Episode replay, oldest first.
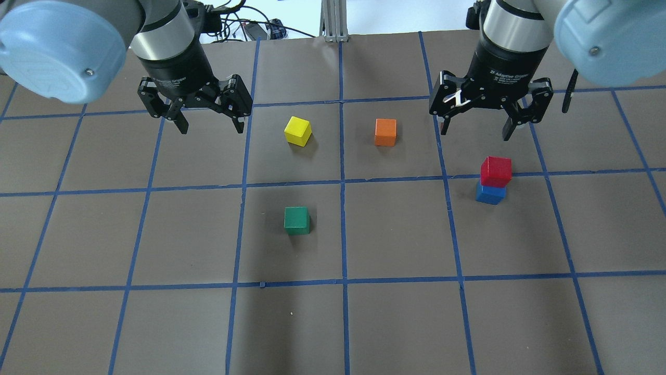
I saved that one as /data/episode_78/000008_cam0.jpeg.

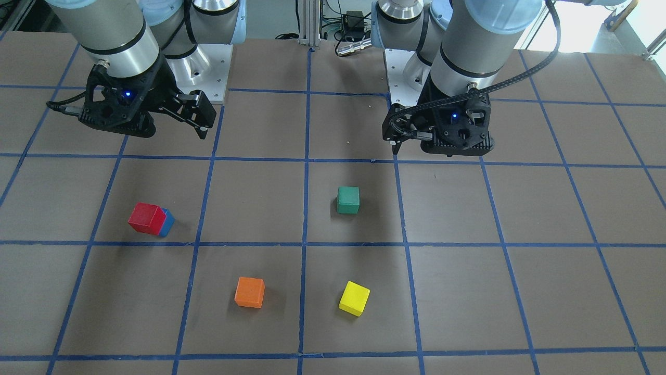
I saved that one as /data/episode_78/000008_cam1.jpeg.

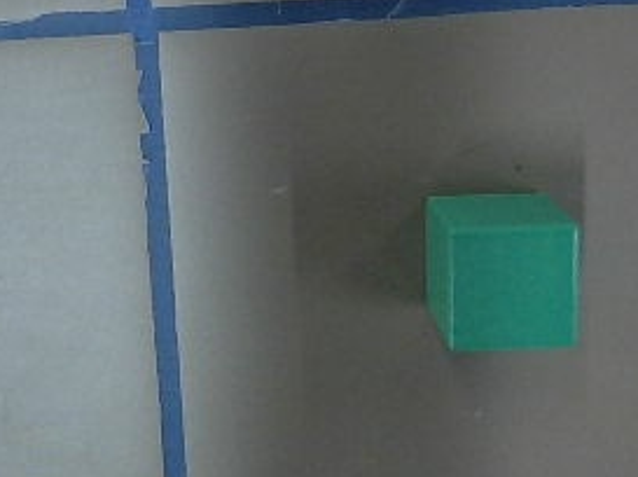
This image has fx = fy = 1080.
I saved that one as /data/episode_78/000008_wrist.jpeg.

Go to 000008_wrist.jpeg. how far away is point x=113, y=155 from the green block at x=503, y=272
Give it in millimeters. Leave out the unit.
163

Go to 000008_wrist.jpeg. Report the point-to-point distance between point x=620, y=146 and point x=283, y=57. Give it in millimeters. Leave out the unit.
144

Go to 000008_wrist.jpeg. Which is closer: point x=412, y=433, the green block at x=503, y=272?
green block at x=503, y=272

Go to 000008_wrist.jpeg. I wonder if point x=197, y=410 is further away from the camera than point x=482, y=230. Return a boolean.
true

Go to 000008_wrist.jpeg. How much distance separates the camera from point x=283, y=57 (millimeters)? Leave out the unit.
437

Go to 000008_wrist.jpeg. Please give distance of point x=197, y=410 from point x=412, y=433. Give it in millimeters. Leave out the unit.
95

